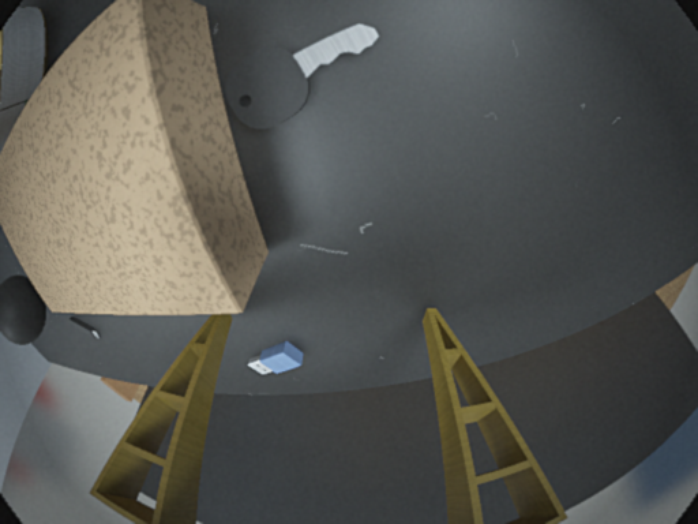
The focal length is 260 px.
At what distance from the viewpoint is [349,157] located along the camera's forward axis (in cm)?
7.6

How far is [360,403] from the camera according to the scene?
1.555 feet

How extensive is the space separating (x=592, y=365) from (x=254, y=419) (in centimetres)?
75.3

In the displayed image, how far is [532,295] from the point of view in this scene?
110 millimetres

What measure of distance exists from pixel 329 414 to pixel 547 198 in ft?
1.731

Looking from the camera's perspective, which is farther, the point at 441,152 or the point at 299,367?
the point at 299,367

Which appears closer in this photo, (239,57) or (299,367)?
(239,57)

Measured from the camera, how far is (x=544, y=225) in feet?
0.285

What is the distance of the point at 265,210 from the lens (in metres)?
0.086

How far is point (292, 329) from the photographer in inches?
4.87

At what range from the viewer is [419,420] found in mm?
410

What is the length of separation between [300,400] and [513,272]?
537 mm

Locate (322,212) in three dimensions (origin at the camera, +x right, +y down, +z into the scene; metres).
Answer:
(-0.009, -0.017, 0.087)

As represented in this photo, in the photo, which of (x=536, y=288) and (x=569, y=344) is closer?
(x=536, y=288)

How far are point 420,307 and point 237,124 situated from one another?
0.103m

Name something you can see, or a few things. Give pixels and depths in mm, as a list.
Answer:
- plug [277, 359]: 126 mm
- box [132, 173]: 44 mm
- key [286, 77]: 58 mm

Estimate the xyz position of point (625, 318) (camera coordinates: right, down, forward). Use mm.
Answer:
(683, 140, 369)

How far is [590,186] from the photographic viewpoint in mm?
74
